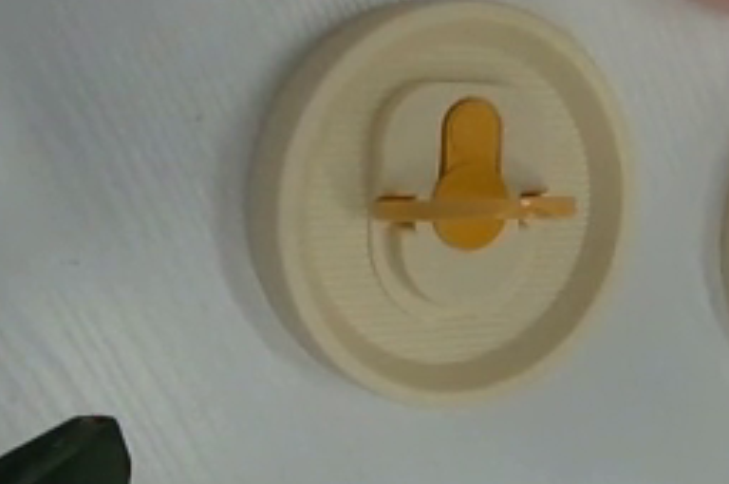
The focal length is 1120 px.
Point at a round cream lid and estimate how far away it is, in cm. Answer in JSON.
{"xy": [442, 163], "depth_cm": 30.6}
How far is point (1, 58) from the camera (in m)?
0.263
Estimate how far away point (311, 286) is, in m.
0.299
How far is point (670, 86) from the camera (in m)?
0.357
